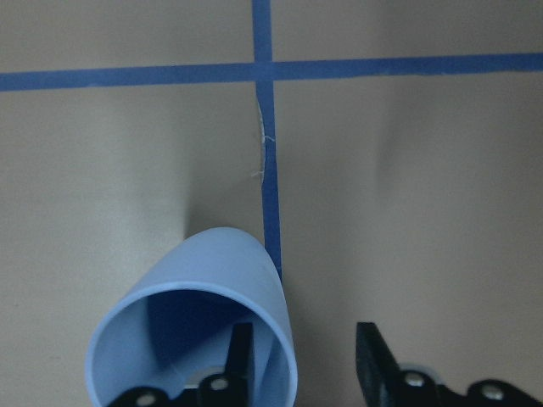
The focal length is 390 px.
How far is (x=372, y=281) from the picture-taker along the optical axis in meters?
0.250

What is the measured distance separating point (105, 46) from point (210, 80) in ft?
0.196

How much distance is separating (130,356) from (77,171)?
117 mm

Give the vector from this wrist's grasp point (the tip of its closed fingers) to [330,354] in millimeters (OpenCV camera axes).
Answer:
(25, 43, 103)

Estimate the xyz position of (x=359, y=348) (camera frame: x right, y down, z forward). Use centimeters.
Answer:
(3.2, 5.4, 14.9)

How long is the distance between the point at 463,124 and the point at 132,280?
0.221 meters

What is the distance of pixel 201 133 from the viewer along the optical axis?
0.227 meters

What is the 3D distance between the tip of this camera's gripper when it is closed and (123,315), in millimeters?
76

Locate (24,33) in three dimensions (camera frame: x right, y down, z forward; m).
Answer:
(-0.136, -0.094, 0.214)

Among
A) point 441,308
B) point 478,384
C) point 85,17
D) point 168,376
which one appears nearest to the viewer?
point 478,384

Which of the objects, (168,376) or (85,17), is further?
(85,17)

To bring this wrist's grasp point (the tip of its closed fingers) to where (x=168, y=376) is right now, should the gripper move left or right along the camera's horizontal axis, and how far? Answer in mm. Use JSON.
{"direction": "left", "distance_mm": 63}

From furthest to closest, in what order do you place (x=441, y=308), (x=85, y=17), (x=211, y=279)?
(x=441, y=308) → (x=85, y=17) → (x=211, y=279)

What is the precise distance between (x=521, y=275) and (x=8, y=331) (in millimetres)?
335

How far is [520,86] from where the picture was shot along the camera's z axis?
0.221 m

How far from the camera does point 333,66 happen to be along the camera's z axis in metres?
0.219

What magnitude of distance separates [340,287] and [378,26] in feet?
0.507

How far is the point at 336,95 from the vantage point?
0.222m

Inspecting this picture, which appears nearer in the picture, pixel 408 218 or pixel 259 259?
pixel 259 259

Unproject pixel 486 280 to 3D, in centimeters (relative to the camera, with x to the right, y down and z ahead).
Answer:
(13.5, 4.8, 25.0)

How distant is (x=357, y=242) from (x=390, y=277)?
0.106 ft

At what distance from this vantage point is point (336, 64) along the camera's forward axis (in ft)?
0.716

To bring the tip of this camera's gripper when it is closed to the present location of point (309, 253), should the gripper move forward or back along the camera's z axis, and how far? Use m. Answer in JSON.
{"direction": "forward", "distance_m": 0.085}

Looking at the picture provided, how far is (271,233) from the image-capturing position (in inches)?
9.53

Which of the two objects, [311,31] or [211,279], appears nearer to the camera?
[211,279]

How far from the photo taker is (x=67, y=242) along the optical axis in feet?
0.798

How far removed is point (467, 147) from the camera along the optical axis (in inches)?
9.03
